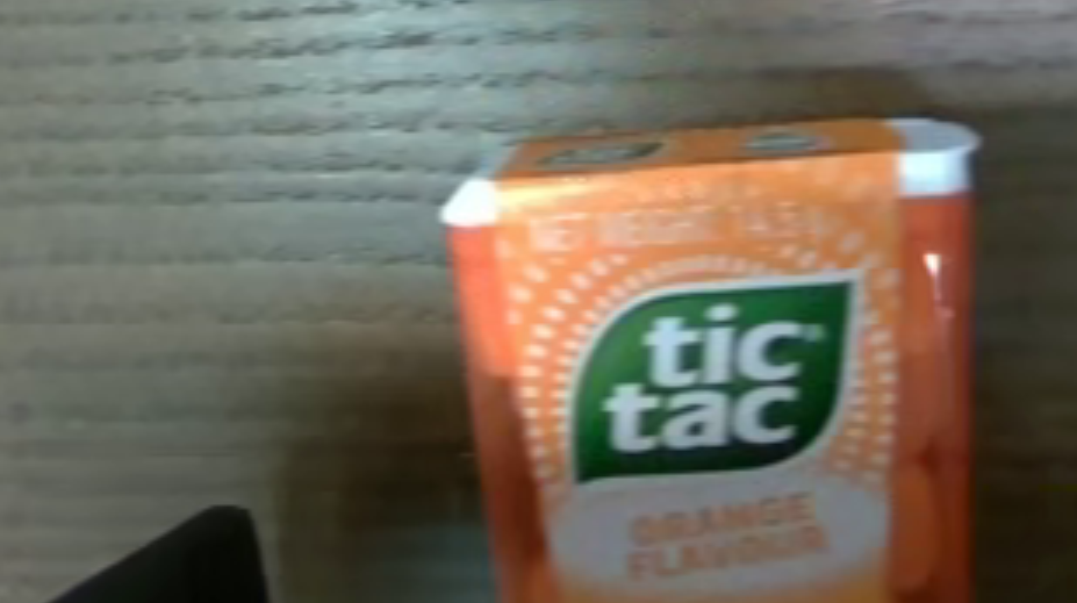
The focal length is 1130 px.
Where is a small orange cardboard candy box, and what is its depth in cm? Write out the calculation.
Position in the image: (709, 273)
Opposite edges: (479, 458), (967, 458)
Size in the image = 967 − 479 = 488 px
True size ≈ 3.7 cm
Distance = focal length × true size ÷ size in the image = 1130 × 3.7 ÷ 488 = 8.6 cm
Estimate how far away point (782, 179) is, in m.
0.080
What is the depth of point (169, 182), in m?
0.097
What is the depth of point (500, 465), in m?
0.085
